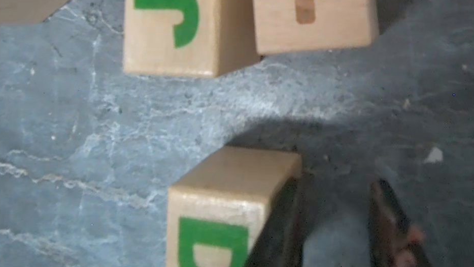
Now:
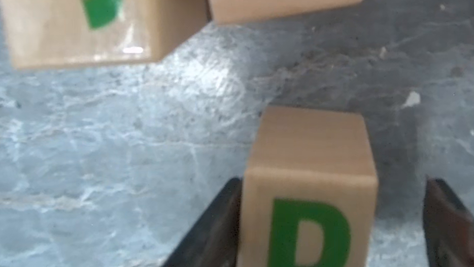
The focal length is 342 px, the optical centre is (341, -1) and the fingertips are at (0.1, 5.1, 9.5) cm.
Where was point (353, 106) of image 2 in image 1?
[377, 153]
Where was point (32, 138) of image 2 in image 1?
[124, 139]
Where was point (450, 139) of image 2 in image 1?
out of view
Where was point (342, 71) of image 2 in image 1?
[368, 118]
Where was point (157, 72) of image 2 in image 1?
[218, 98]
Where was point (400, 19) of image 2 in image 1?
[423, 74]
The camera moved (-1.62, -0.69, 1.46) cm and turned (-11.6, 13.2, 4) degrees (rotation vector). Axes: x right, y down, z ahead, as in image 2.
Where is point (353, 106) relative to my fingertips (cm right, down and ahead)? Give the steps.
Same point in image 1: (377, 153)
Lens distortion: small
Corrected for the turn = (377, 153) rotated by (11.6, -13.2, -4) degrees = (306, 75)
Shift in x = 306 - 353 = -47 px
Pixels from centre = 306 - 341 = -35 px
Depth = (focal length * move right - pixels from centre * move ahead) / shift = (342 * (-1.62) - (-35) * 1.46) / (-47) = (-554.04 - (-51.1)) / (-47) = -502.94 / (-47) = 10.7 cm
Right of the camera ≈ 0.4 cm
Down from the camera ≈ 3.1 cm
Offset = (right, down, depth) - fingertips = (0.4, 3.1, 10.7) - (0.1, 5.1, 9.5) = (0.3, -2.0, 1.2) cm
Is that point where the fingertips would close? no
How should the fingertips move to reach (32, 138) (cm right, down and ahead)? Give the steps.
Same point in image 1: (124, 139)
Lens distortion: small
Corrected for the turn = (124, 139) rotated by (11.6, -13.2, -4) degrees = (25, 101)
Shift in y = 101 - 138 = -37 px
Pixels from centre = 101 - (-1) = 102 px
Depth = (focal length * move down - pixels from centre * move ahead) / shift = (342 * (-0.69) - 102 * 1.46) / (-37) = (-235.98 - 148.92) / (-37) = -384.9 / (-37) = 10.4 cm
Right of the camera ≈ -9.4 cm
Down from the camera ≈ 4.0 cm
Offset = (right, down, depth) - fingertips = (-9.4, 4.0, 10.4) - (0.1, 5.1, 9.5) = (-9.5, -1.1, 0.9) cm
Is that point where the fingertips would close? no
